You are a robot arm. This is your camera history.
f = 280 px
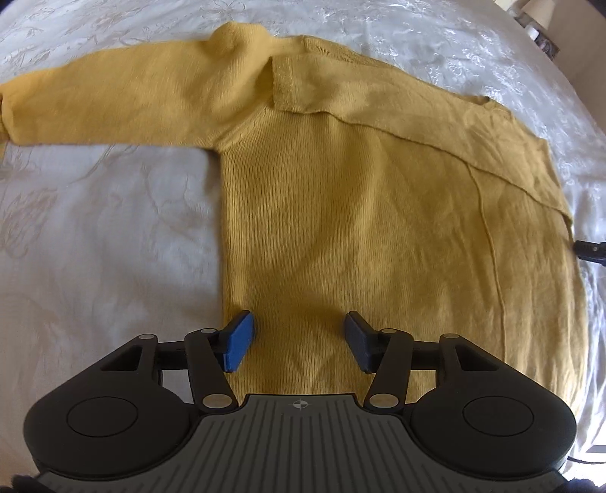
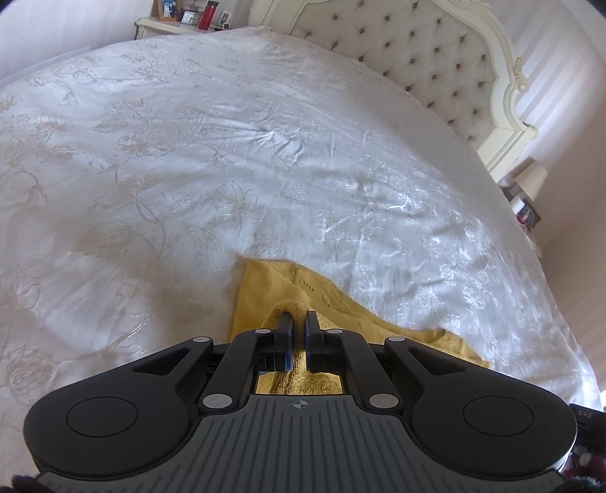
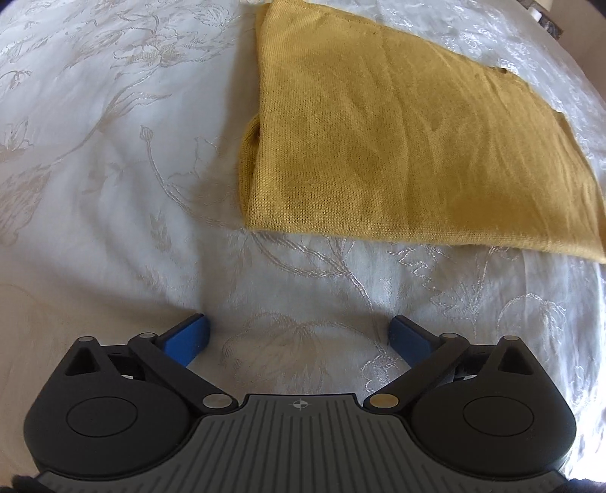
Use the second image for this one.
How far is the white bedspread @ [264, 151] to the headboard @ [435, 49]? 1.385 m
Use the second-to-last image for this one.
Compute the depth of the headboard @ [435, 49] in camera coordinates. 1.100 m
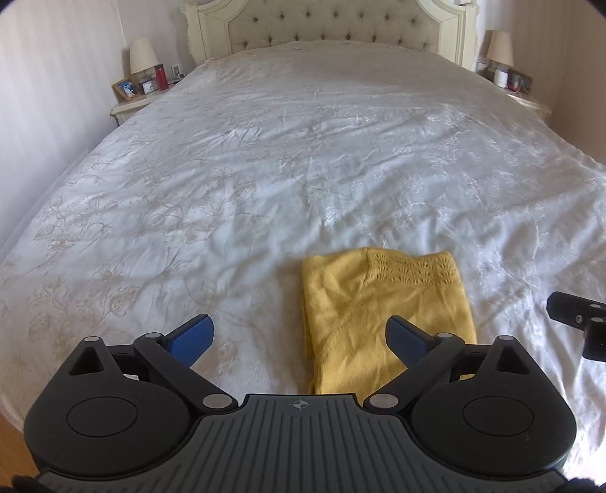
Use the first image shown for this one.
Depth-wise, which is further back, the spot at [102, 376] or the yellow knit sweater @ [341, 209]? The yellow knit sweater @ [341, 209]
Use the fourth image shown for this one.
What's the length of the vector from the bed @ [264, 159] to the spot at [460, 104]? 0.798 m
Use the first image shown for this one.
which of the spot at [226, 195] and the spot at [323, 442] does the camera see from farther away The spot at [226, 195]
